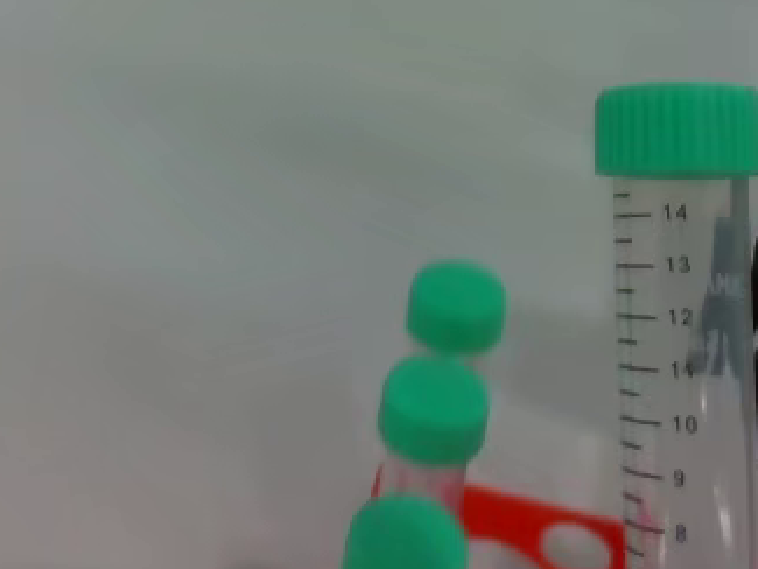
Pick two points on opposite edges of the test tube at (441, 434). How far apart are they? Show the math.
Actual size ≈ 2.0 cm
Edge pixels: (379, 422), (482, 442)
Apparent size = √((482 - 379)² + (442 - 422)²) = 105 px
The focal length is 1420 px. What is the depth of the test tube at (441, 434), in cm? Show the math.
Distance = focal length · actual size / apparent size = 1420 · 2.0 / 105 = 27.0 cm
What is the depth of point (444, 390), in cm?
27.1
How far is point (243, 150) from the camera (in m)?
0.560
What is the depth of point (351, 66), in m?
0.633
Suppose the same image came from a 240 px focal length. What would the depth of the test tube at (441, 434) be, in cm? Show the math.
Distance = focal length · actual size / apparent size = 240 · 2.0 / 105 = 4.6 cm
